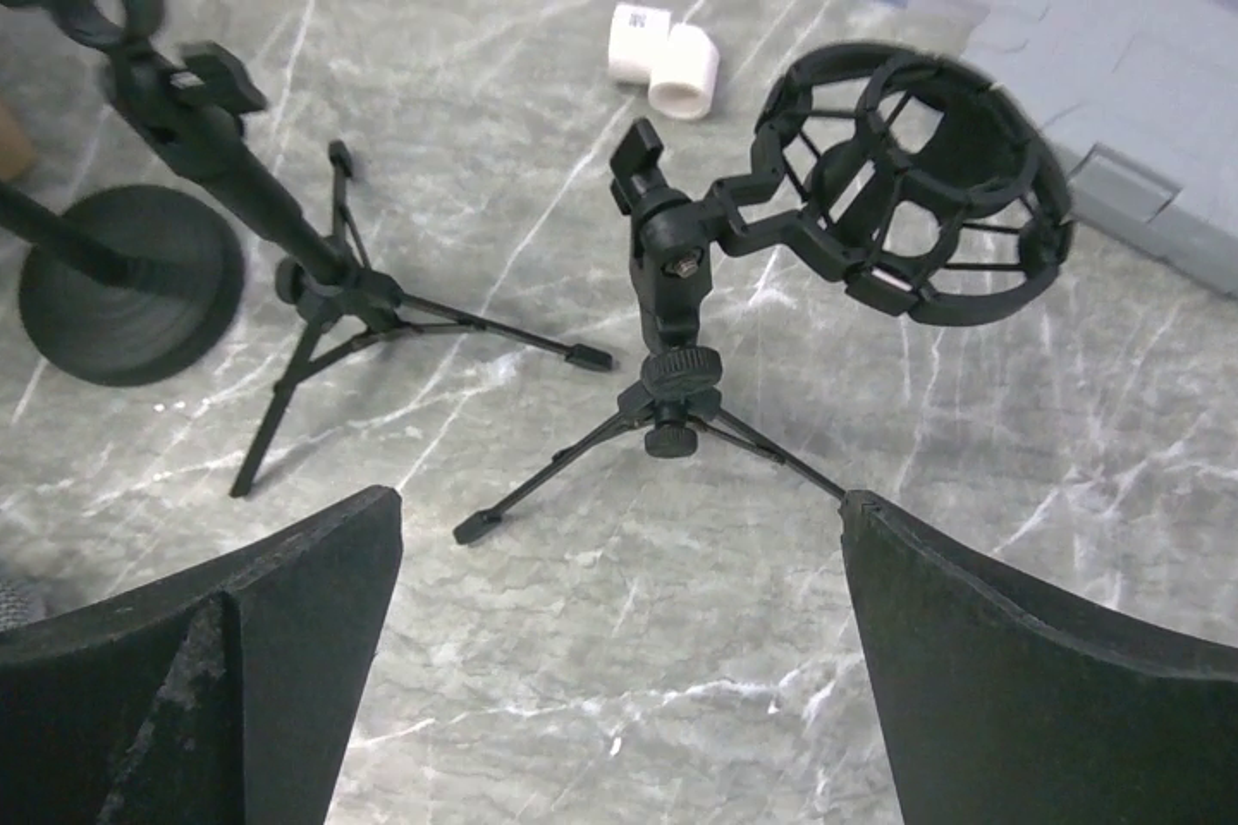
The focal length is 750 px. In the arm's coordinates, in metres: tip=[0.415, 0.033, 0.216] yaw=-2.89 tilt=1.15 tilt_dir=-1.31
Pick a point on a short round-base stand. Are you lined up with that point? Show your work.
Short round-base stand: at (124, 334)
Spot straight below the gripper: (648, 571)
Error right in the picture ≈ -0.259 m
Error up in the picture ≈ 0.115 m
Picture right, in the arm's axes = (cos(yaw), sin(yaw)) = (cos(-2.89), sin(-2.89)) = (-0.969, -0.249)
Picture up, in the arm's axes = (-sin(yaw), cos(yaw)) = (0.249, -0.969)
Move = error right * picture right + error up * picture up = -0.259 * (-0.969, -0.249) + 0.115 * (0.249, -0.969) = (0.280, -0.047) m
New position = tip + move = (0.415, 0.033) + (0.280, -0.047) = (0.695, -0.014) m
Distance to move = sqrt(0.280^2 + (-0.047)^2) = 0.284 m
Lined up (within 0.02 m)? 0.284 >= 0.02, so no
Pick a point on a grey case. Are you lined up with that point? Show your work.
Grey case: at (1197, 116)
Spot straight below the gripper: (648, 571)
Error right in the picture ≈ 0.265 m
Error up in the picture ≈ 0.209 m
Picture right, in the arm's axes = (cos(yaw), sin(yaw)) = (cos(-2.89), sin(-2.89)) = (-0.969, -0.249)
Picture up, in the arm's axes = (-sin(yaw), cos(yaw)) = (0.249, -0.969)
Move = error right * picture right + error up * picture up = 0.265 * (-0.969, -0.249) + 0.209 * (0.249, -0.969) = (-0.205, -0.269) m
New position = tip + move = (0.415, 0.033) + (-0.205, -0.269) = (0.210, -0.236) m
Distance to move = sqrt((-0.205)^2 + (-0.269)^2) = 0.338 m
Lined up (within 0.02 m)? 0.338 >= 0.02, so no
